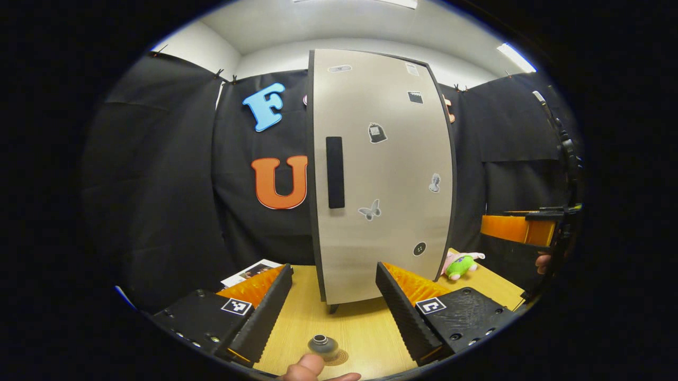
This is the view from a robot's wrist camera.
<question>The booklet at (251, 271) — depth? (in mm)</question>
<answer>537 millimetres</answer>
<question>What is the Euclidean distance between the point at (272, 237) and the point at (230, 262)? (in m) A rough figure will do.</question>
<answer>0.36 metres</answer>
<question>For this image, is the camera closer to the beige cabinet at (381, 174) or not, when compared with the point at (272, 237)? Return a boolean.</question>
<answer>true</answer>
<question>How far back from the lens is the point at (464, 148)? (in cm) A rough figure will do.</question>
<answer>94 centimetres</answer>
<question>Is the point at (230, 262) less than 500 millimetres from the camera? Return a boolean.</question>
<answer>false</answer>
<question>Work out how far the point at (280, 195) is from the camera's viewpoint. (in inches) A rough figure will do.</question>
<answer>32 inches</answer>
